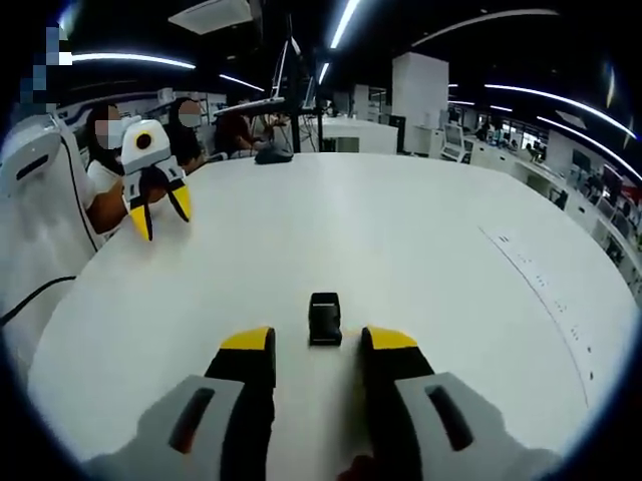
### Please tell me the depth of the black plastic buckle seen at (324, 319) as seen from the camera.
5 in

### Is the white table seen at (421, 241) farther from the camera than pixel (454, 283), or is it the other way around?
The white table seen at (421, 241)

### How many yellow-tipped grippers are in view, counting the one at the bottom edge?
There are two yellow-tipped grippers.

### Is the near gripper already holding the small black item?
No, it's still on the table.

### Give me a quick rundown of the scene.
A wide fisheye view over a white tabletop in a large office, with a gripper's yellow-tipped jaws in the foreground and a small black buckle-like item just ahead of them. Another yellow-tipped gripper hangs over the left side of the table, with people sitting behind it. Desks, chairs and strip lights fill the background.

